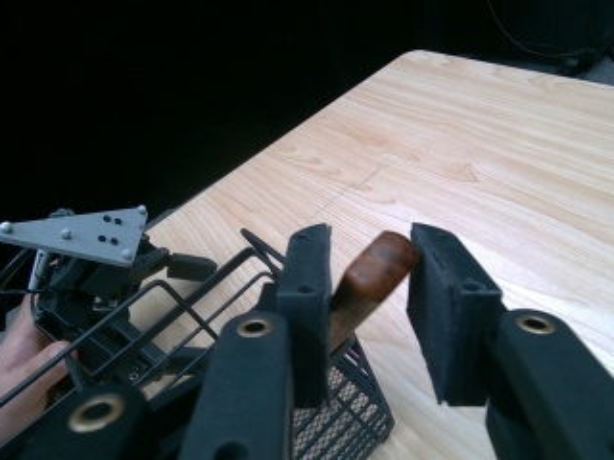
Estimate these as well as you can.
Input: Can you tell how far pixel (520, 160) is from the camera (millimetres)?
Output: 368 millimetres
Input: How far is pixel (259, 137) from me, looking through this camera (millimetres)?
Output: 1487 millimetres
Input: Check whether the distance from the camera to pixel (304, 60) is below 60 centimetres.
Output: nope
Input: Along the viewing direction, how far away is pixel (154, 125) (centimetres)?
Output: 128.7 centimetres
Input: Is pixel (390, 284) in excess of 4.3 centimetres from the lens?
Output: yep
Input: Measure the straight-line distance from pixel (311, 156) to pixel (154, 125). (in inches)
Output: 37.7 inches
